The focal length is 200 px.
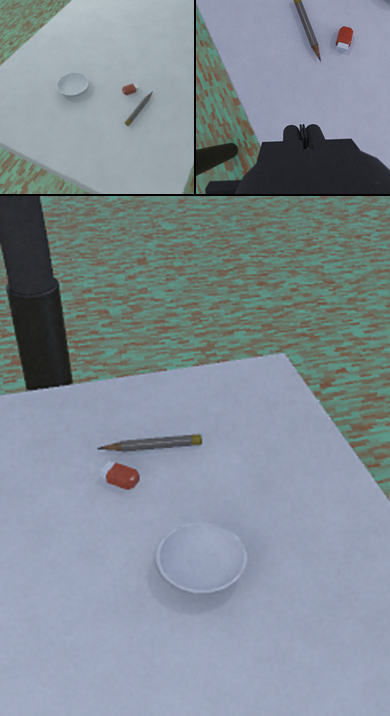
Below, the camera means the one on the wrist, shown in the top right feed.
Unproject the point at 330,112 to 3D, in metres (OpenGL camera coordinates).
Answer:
(0.065, -0.026, -0.350)

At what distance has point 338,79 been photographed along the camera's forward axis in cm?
36.1

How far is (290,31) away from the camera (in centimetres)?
37.4

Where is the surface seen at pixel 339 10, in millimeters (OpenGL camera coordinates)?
(90, 166, -385)

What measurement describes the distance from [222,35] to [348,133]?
0.936 ft

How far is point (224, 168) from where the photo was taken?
1.160m

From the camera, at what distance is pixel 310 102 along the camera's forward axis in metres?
0.352

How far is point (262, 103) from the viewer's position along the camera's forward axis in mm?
349

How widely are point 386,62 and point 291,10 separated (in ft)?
0.662

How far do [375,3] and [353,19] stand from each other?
2.22 inches

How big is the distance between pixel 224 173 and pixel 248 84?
978 mm

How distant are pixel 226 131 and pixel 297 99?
956 mm

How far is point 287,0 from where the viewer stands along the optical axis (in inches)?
15.13

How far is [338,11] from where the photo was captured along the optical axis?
38.4cm

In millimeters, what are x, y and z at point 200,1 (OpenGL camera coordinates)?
(-176, 183, -378)

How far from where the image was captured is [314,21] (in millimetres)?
379

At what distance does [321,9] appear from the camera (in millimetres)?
384
